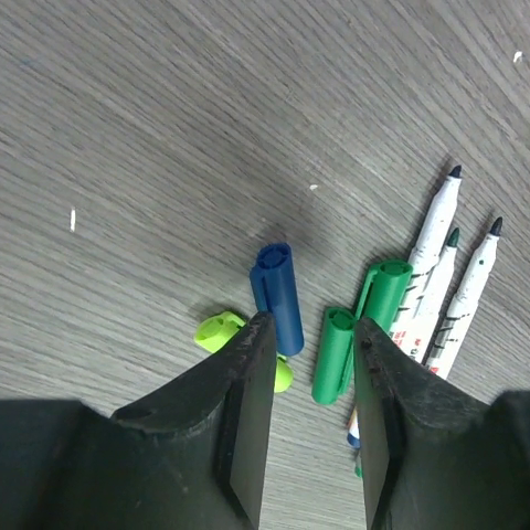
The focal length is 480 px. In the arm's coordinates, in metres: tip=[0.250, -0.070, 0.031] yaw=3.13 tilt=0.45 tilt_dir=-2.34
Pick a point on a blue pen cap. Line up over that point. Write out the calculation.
Blue pen cap: pixel (273, 271)
Where the gripper would land: (301, 304)
Error right in the picture ≈ -0.009 m
Error up in the picture ≈ 0.016 m
Picture right, in the arm's axes = (cos(yaw), sin(yaw)) = (cos(3.13), sin(3.13)) = (-1.000, 0.012)
Picture up, in the arm's axes = (-sin(yaw), cos(yaw)) = (-0.012, -1.000)
Move = error right × picture right + error up × picture up = -0.009 × (-1.000, 0.012) + 0.016 × (-0.012, -1.000) = (0.009, -0.016) m
Target = tip + move = (0.250, -0.070) + (0.009, -0.016) = (0.259, -0.086) m
Distance to move = √(0.009² + (-0.016)²) = 0.018 m
Lined up before moving (within 0.02 m)? 0.018 < 0.02, so yes
